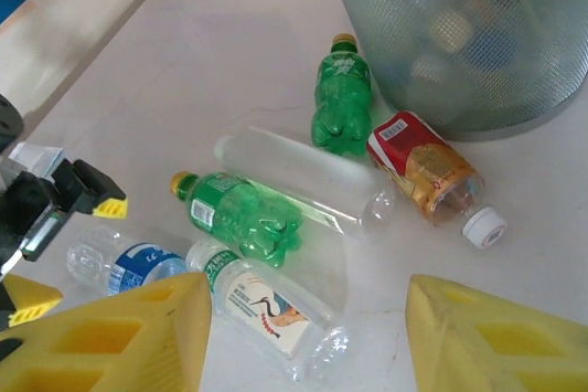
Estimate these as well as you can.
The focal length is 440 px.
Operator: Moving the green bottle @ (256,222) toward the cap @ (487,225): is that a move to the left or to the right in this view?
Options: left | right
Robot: right
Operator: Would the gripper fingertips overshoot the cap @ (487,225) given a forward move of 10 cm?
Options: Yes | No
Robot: No
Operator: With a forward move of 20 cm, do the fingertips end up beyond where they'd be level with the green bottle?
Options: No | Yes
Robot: No
